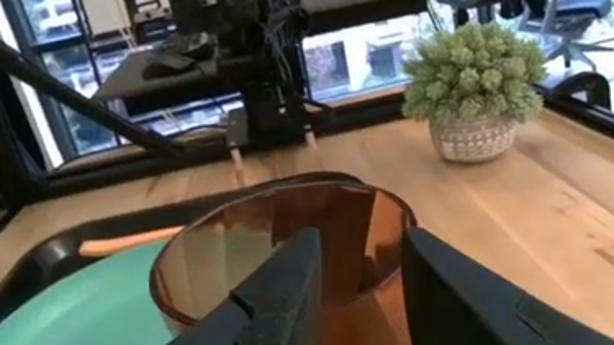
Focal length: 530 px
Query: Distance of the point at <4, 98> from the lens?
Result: 72.6 cm.
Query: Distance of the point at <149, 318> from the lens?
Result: 42.7 cm.
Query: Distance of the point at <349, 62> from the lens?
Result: 311.7 cm.
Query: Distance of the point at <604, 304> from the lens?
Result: 34.9 cm.
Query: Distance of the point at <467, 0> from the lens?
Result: 235.0 cm.
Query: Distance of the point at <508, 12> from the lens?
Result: 236.3 cm.
